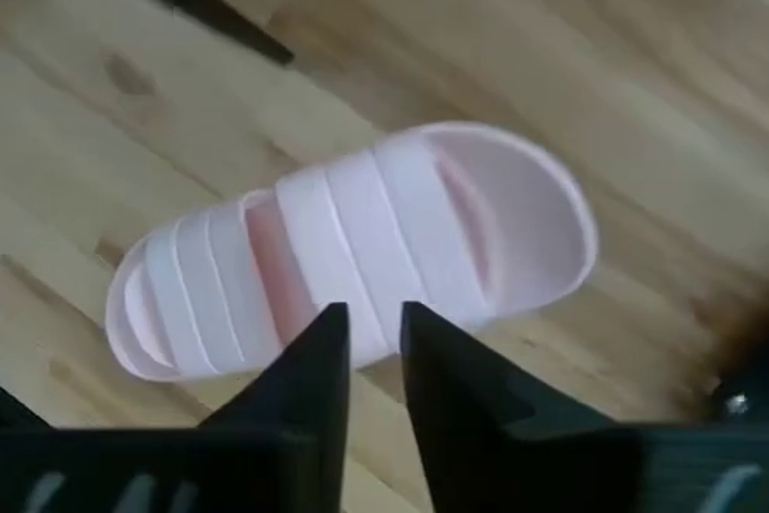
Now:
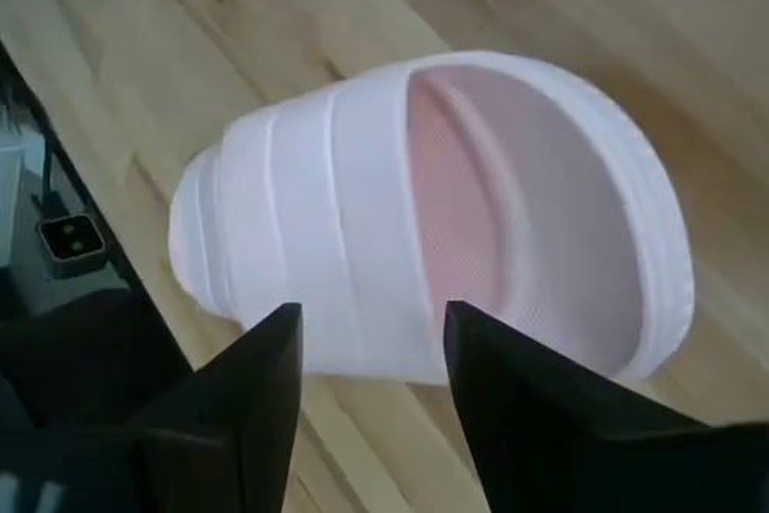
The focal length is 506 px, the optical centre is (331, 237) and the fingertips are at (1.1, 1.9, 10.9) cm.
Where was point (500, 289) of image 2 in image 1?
[482, 267]
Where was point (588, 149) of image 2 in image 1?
[553, 184]
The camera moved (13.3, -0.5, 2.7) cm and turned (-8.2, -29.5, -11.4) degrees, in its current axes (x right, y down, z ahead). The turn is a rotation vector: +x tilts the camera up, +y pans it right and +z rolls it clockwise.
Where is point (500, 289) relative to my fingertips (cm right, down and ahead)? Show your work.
Same point in image 1: (482, 267)
Lens distortion: small
Corrected for the turn = (482, 267) rotated by (8.2, 29.5, 11.4) degrees = (848, 264)
Shift in x = 848 - 500 = 348 px
Pixels from centre = 848 - 331 = 517 px
Depth = (focal length × move right - pixels from centre × move ahead) / shift = (506 × 13.3 - 517 × 2.7) / 348 = (6729.8 - 1395.9) / 348 = 5333.9 / 348 = 15.3 cm
Right of the camera = (x - centre x) × depth / focal length = (500 - 331) × 15.3 / 506 = 5.1 cm
Down from the camera = (y - centre y) × depth / focal length = (289 - 237) × 15.3 / 506 = 1.6 cm
Offset = (right, down, depth) - fingertips = (5.1, 1.6, 15.3) - (1.1, 1.9, 10.9) = (4.0, -0.3, 4.4) cm
Between the fingers? no
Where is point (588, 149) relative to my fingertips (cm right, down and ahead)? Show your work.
Same point in image 1: (553, 184)
Lens distortion: small
Corrected for the turn = (553, 184) rotated by (8.2, 29.5, 11.4) degrees = (1042, 166)
Shift in x = 1042 - 588 = 454 px
Pixels from centre = 1042 - 331 = 711 px
Depth = (focal length × move right - pixels from centre × move ahead) / shift = (506 × 13.3 - 711 × 2.7) / 454 = (6729.8 - 1919.7) / 454 = 4810.1 / 454 = 10.6 cm
Right of the camera = (x - centre x) × depth / focal length = (588 - 331) × 10.6 / 506 = 5.4 cm
Down from the camera = (y - centre y) × depth / focal length = (149 - 237) × 10.6 / 506 = -1.8 cm
Offset = (right, down, depth) - fingertips = (5.4, -1.8, 10.6) - (1.1, 1.9, 10.9) = (4.3, -3.7, -0.3) cm
Between the fingers? no
